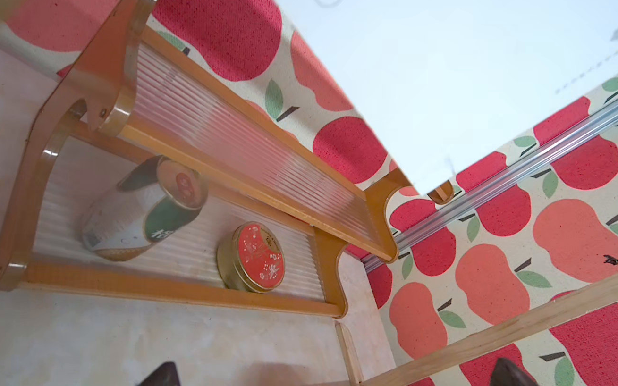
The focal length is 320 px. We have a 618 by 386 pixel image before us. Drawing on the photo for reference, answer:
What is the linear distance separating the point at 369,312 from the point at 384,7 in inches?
29.48

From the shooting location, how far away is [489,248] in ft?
2.481

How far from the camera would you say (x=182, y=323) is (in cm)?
36.0

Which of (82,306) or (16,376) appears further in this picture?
(82,306)

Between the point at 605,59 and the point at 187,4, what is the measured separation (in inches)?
17.42

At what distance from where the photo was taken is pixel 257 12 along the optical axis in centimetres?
43.5

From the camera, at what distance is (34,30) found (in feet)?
1.298

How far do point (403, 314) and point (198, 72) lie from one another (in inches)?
29.12

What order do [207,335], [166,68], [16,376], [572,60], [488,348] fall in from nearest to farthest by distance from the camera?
[572,60], [16,376], [166,68], [207,335], [488,348]

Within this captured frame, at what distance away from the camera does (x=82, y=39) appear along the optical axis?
1.361 ft

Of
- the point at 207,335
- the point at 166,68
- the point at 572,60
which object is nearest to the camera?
the point at 572,60

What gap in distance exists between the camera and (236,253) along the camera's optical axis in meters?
0.424

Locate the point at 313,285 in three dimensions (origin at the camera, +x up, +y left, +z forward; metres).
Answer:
(-0.166, -0.010, 0.608)

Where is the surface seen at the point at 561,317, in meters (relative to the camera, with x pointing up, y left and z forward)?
(-0.152, -0.330, 0.387)

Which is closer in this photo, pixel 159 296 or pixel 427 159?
pixel 427 159

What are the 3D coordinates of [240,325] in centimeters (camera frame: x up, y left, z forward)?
(-16.3, 8.8, 42.2)

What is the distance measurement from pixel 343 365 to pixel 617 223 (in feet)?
2.062

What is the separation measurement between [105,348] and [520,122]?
347mm

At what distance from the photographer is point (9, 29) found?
389 mm

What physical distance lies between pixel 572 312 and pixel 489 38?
1.487 feet

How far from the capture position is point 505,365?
8.5 cm

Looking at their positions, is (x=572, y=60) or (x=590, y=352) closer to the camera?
(x=572, y=60)

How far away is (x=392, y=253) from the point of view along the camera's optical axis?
1.840 ft
